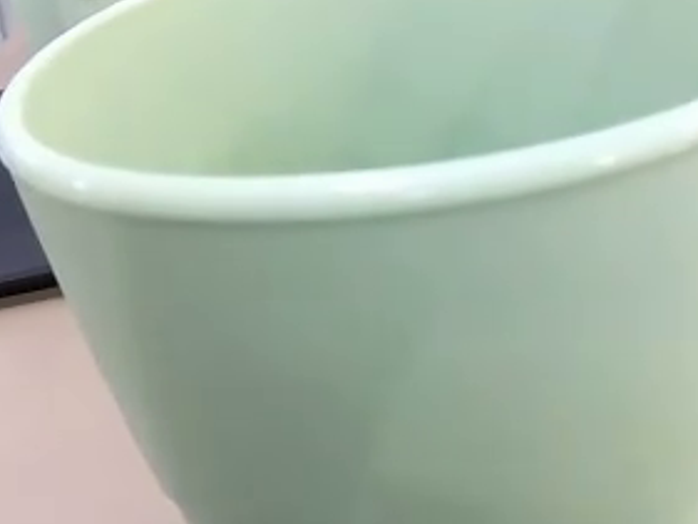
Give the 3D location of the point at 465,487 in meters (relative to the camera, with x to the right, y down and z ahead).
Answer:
(0.009, 0.018, 0.069)

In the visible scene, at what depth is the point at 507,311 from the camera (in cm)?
5.9

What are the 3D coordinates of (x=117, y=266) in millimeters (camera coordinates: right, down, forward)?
(-17, 0, 64)

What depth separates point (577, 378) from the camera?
63 mm

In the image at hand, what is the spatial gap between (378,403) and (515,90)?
2.52 inches

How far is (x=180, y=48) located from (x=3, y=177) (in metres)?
0.485

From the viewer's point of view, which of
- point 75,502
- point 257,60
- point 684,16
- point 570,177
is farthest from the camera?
point 75,502

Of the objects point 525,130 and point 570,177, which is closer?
point 570,177

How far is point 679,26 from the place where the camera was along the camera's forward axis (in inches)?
3.72

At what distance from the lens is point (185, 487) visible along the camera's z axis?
8.2 centimetres

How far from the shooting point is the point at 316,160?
121 millimetres

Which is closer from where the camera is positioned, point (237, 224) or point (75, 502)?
point (237, 224)

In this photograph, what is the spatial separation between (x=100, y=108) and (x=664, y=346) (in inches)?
2.57

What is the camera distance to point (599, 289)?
0.059m

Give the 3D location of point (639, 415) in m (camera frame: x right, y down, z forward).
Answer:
(0.023, 0.012, 0.068)

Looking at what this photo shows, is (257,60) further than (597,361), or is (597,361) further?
(257,60)

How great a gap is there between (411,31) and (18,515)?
233 millimetres

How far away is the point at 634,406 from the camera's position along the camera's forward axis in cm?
6.7

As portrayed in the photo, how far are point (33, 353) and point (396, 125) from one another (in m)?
0.290

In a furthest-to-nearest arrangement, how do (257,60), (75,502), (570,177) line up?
(75,502), (257,60), (570,177)

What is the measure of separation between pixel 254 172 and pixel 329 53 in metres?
0.019

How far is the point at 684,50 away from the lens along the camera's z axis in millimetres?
95

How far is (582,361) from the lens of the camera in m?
0.063
